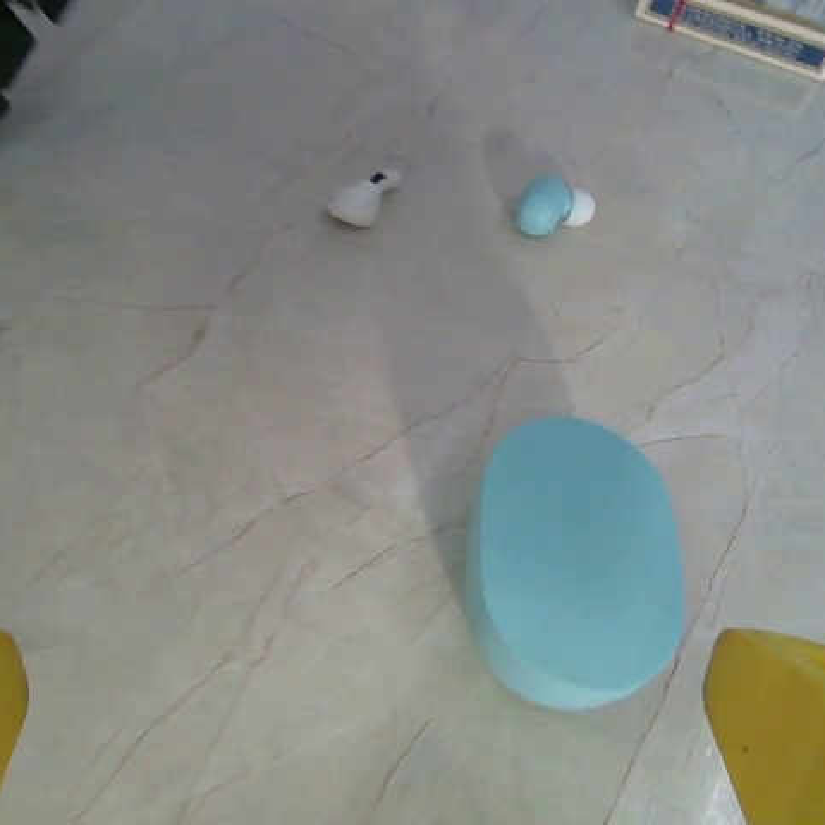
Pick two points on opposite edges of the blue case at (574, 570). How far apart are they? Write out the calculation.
Physical size ≈ 6.1 cm
Edge pixels: (574, 418), (574, 710)
Size in pixels = 710 - 418 = 292 px
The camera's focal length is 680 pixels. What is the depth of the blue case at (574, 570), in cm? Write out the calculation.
Depth = focal length * physical size / size in pixels = 680 * 6.1 / 292 = 14.2 cm
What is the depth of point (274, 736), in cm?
13.1
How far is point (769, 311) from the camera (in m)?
0.21
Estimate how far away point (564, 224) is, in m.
0.22
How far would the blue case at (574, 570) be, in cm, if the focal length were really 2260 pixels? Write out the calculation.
Depth = focal length * physical size / size in pixels = 2260 * 6.1 / 292 = 47.2 cm
